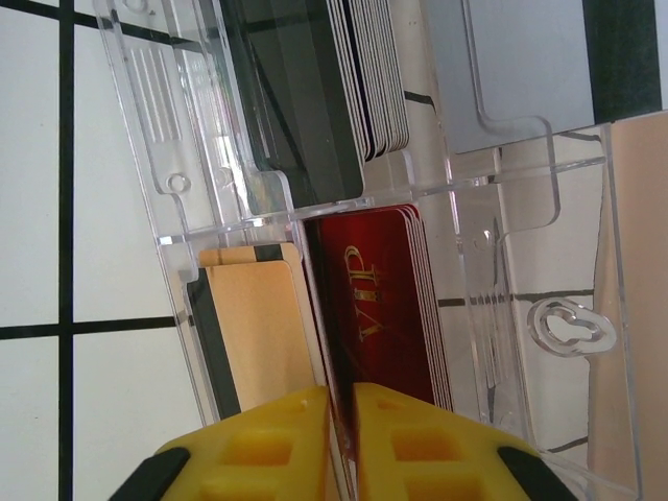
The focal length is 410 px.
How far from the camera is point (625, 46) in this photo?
0.082 m

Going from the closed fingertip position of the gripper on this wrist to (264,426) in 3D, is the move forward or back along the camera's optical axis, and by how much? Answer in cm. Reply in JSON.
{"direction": "back", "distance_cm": 2.2}

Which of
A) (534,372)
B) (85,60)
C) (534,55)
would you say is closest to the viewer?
(534,55)

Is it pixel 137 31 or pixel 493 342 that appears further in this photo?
pixel 493 342

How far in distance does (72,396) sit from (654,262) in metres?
0.337

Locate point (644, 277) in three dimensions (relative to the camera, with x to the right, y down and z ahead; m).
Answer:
(0.213, 0.015, 0.280)

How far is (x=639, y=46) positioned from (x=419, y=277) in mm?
64

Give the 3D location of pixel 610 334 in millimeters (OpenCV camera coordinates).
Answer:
(194, 56, 287)

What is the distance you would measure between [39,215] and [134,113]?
4.4cm

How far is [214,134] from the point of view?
5.85 inches

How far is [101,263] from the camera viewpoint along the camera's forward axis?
0.446ft

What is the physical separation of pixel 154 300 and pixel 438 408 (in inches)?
4.24

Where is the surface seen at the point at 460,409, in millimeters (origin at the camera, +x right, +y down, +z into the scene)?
(68, 82, 218)

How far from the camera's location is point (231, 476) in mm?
57

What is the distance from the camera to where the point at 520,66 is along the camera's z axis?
91 mm

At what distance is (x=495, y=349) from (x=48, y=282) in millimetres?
211

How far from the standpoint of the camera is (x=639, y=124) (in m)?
0.281

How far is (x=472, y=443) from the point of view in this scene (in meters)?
0.065

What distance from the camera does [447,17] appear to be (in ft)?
0.312

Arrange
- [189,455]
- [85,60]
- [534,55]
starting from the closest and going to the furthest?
[189,455] < [534,55] < [85,60]

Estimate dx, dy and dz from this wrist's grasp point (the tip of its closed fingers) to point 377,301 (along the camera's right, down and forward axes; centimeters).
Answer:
(0.9, -2.2, 1.5)

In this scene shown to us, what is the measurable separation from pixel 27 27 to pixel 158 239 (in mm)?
74

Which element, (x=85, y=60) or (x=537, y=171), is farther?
(x=537, y=171)

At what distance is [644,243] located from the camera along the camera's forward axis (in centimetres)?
28.0

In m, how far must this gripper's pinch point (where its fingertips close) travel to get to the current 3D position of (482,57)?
0.086

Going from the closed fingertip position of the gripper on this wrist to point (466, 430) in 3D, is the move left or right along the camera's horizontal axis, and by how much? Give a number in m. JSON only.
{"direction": "right", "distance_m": 0.020}

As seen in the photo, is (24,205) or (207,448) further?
(24,205)
